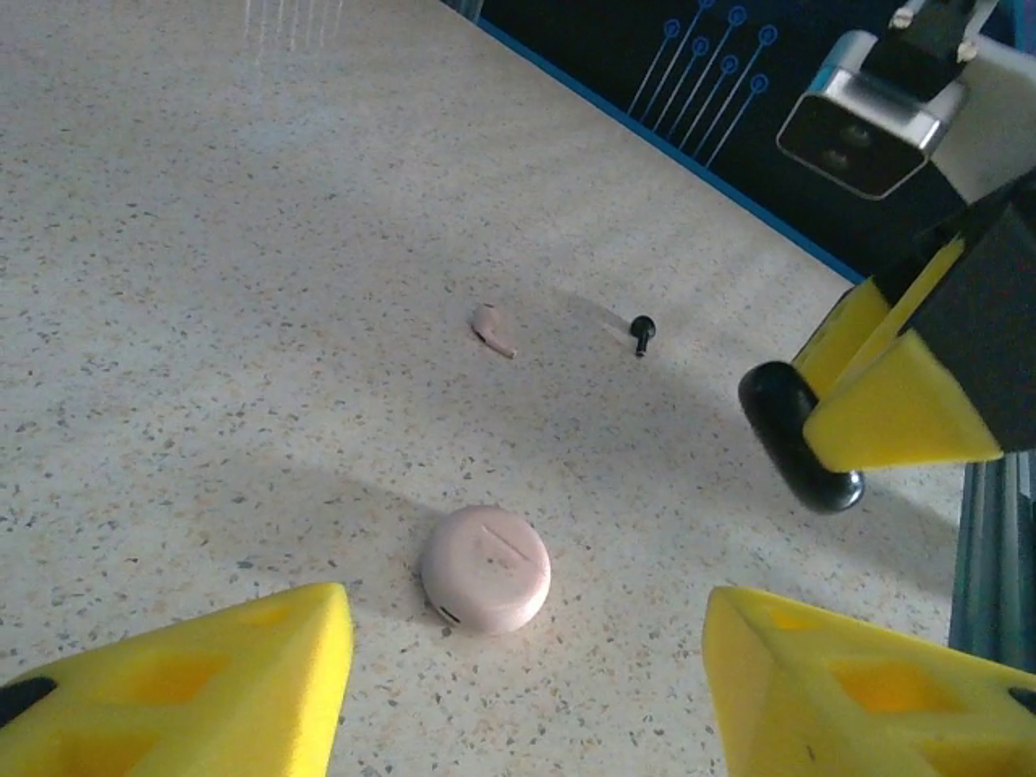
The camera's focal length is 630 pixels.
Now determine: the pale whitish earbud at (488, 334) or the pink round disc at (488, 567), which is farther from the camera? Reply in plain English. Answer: It's the pale whitish earbud.
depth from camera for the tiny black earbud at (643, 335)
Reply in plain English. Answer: That's 39.2 cm.
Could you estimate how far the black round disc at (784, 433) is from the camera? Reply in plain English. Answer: The depth is 17.3 cm.
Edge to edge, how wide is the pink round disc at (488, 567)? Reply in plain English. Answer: 4.9 cm, roughly.
